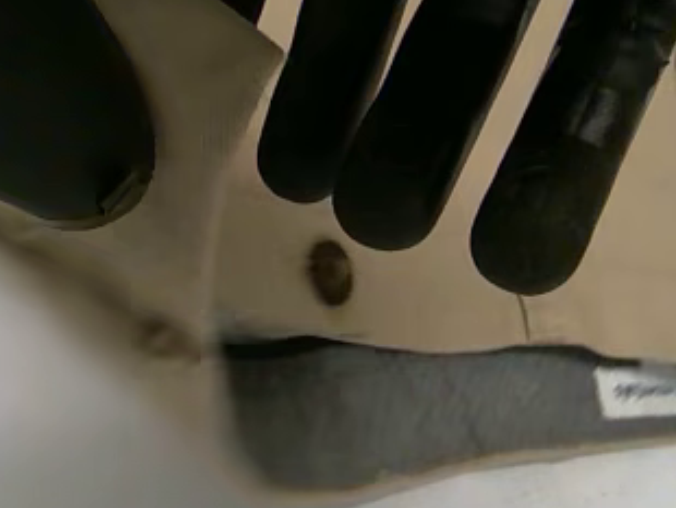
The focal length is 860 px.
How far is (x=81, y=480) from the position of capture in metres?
0.202

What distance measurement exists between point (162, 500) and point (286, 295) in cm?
7.1

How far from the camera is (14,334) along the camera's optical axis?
20.9 cm

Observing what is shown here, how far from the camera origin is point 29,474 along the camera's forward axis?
197 mm

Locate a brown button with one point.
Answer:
(330, 273)

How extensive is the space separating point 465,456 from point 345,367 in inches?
1.80

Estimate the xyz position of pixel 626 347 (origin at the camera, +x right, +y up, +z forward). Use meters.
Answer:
(0.101, -0.033, 0.312)

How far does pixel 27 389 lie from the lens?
20.5cm

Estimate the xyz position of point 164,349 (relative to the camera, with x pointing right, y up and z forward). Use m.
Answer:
(-0.046, -0.026, 0.227)

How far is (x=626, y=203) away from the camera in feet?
1.137

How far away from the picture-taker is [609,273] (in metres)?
0.323

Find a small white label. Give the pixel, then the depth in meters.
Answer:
(668,389), 0.314 meters

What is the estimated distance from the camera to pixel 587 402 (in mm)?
292

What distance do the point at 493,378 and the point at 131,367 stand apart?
0.117m

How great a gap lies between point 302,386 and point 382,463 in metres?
0.032

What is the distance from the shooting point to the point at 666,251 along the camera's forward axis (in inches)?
13.60
